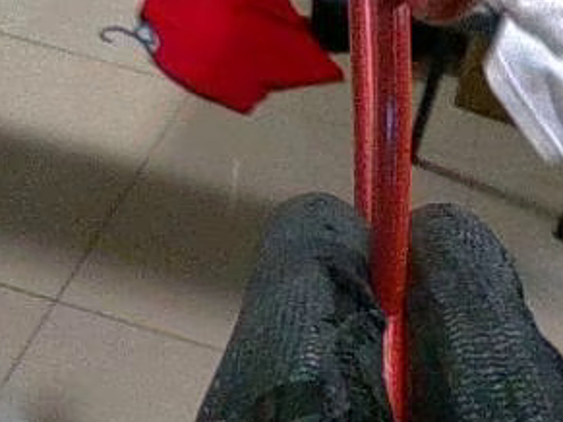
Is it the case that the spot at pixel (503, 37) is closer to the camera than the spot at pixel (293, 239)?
no
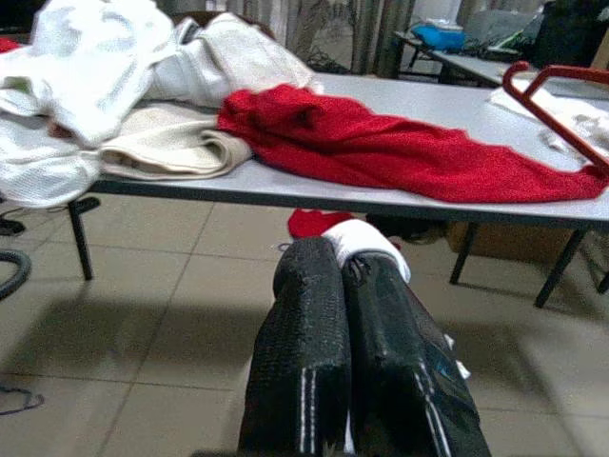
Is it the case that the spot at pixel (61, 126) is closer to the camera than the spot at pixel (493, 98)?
yes
